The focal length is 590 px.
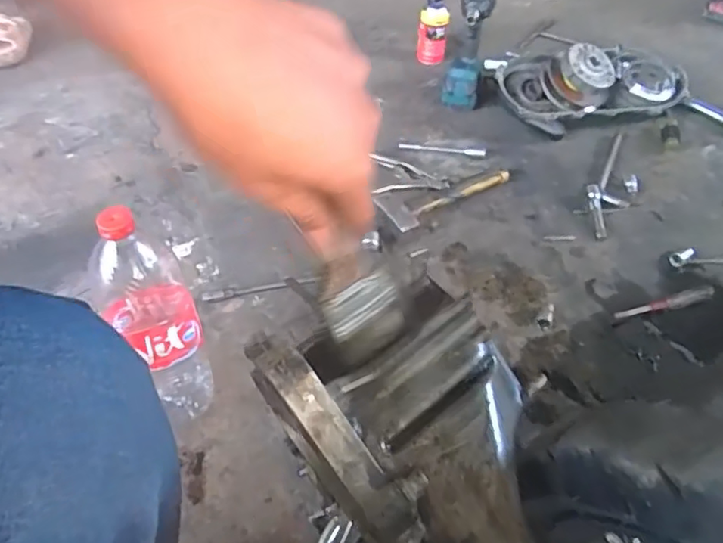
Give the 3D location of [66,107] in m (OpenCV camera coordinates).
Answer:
(-0.644, -0.360, 1.265)

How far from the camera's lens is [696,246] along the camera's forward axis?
97.1cm

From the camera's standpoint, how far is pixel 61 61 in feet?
4.541

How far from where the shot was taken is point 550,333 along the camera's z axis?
85.4 centimetres

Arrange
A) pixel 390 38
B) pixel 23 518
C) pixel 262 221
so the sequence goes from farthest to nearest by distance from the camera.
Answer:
pixel 390 38 > pixel 262 221 > pixel 23 518

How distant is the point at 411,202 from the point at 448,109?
352 mm

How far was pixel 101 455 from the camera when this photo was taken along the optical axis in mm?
205

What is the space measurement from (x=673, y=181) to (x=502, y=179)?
1.091 ft

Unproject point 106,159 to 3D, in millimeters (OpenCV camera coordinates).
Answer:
(-501, -221, 1137)

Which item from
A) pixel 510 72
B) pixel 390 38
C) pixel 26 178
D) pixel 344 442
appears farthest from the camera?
pixel 390 38

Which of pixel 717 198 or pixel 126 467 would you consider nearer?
pixel 126 467

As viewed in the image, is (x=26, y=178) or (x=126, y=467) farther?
(x=26, y=178)

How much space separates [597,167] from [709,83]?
1.592ft

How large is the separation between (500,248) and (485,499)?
2.344ft

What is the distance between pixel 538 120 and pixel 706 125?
1.233 feet

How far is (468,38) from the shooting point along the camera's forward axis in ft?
4.041

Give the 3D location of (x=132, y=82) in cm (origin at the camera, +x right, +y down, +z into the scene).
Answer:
(-51.1, -42.2, 129.2)

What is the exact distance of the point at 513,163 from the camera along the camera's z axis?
1152mm

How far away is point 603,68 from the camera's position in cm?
115.4

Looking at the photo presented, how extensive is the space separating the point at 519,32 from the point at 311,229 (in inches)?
60.84

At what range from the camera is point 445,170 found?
111.8cm

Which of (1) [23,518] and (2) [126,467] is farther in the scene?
(2) [126,467]

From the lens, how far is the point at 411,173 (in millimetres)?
1106
